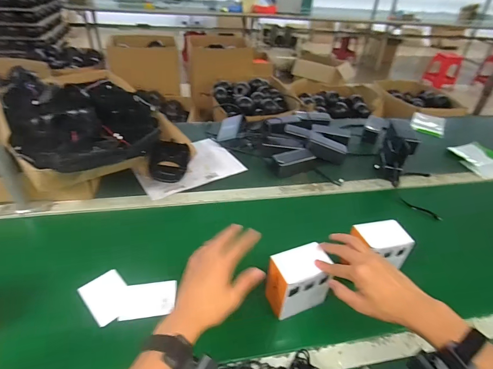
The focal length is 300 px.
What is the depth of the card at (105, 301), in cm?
57.1
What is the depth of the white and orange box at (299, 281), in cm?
55.6
